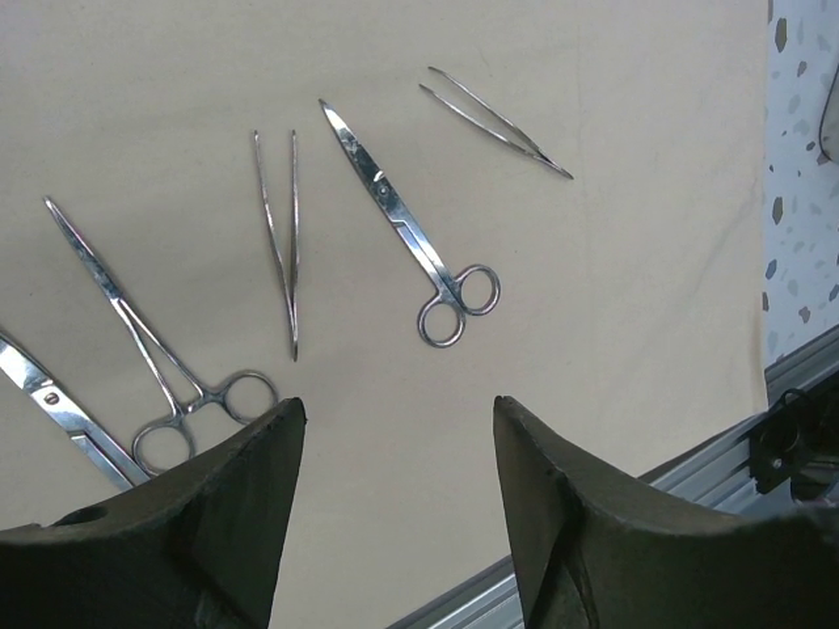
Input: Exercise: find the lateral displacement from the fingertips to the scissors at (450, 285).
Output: Close to 2.1 centimetres to the right.
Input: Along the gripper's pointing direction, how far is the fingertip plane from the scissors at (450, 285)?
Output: 11.3 centimetres.
